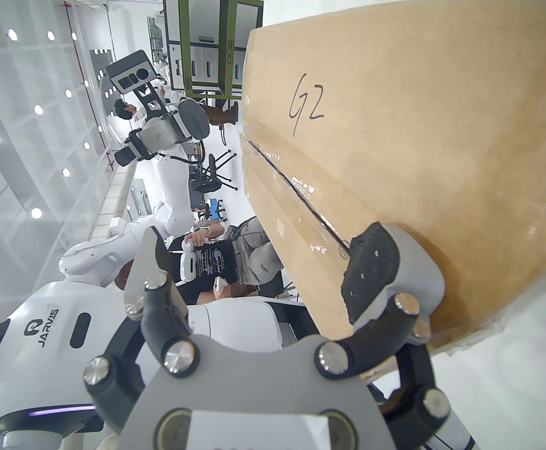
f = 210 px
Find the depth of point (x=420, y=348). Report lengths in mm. 68
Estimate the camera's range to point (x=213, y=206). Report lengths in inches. 177.3
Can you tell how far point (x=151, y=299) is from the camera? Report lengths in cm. 7.4
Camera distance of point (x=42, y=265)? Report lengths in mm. 3242
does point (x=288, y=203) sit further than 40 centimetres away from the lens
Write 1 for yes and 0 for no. 0
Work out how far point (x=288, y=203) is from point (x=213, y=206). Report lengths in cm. 446.8
